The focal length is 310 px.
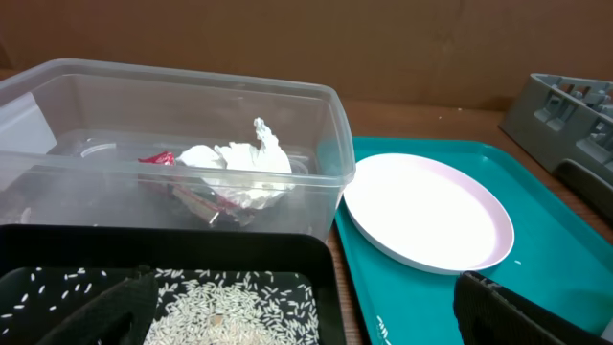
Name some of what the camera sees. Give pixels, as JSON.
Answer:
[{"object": "crumpled napkin", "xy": [240, 165]}, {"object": "red snack wrapper", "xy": [157, 157]}]

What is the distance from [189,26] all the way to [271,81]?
271 millimetres

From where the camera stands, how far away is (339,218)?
0.325 meters

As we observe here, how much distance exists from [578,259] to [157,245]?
426 millimetres

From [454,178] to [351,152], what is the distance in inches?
8.42

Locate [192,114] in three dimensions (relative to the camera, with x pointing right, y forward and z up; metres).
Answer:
(-0.140, 0.376, 0.072)

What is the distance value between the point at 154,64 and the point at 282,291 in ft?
1.620

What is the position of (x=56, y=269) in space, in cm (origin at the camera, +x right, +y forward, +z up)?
(-20.3, 24.9, -7.8)

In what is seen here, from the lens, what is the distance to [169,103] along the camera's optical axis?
366 mm

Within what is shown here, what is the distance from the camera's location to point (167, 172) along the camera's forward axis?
8.38 inches

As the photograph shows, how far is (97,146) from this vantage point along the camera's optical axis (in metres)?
0.377

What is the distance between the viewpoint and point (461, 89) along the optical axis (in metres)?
0.624

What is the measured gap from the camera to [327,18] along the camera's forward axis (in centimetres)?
52.9

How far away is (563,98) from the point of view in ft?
1.572

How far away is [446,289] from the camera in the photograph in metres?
0.283

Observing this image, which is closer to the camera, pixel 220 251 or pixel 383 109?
pixel 220 251

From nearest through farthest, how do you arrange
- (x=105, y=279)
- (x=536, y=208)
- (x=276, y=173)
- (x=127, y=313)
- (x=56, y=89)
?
1. (x=127, y=313)
2. (x=276, y=173)
3. (x=105, y=279)
4. (x=56, y=89)
5. (x=536, y=208)

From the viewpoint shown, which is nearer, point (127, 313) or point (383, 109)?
point (127, 313)
